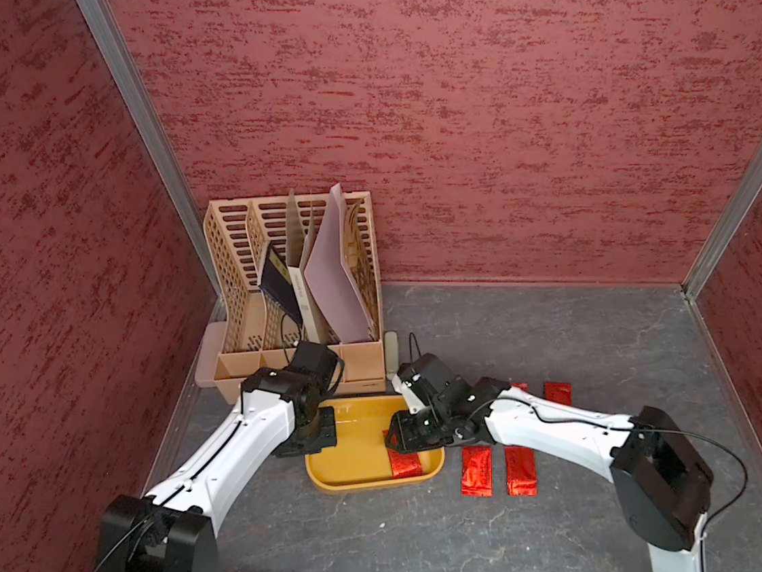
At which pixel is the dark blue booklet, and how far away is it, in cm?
(274, 282), 99.9 cm
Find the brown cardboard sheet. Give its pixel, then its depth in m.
(293, 215), 1.019 m
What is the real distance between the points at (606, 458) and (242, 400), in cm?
41.4
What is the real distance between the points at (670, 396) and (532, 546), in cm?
44.5
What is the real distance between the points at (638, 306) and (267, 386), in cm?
93.4
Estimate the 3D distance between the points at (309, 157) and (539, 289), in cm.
61.6
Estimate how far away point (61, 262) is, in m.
0.73
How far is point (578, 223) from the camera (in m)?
1.13
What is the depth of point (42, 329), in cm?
69.9
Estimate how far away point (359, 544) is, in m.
0.85
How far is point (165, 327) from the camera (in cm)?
102.0
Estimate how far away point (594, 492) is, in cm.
90.5
